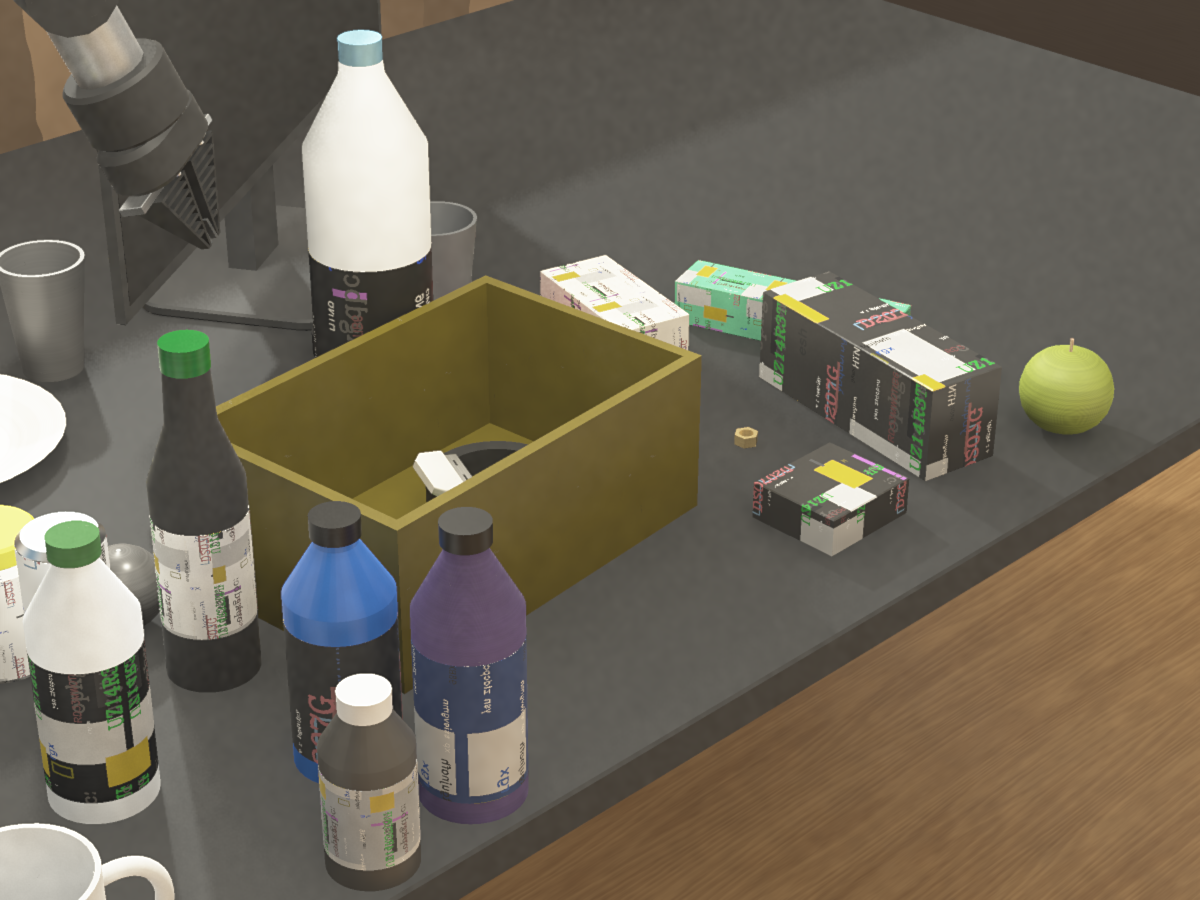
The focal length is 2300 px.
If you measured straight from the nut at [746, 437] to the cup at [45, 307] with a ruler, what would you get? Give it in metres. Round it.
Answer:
0.5 m
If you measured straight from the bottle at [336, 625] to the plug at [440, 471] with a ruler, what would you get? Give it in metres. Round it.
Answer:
0.3 m
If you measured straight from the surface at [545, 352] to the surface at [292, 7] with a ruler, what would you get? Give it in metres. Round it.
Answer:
0.5 m
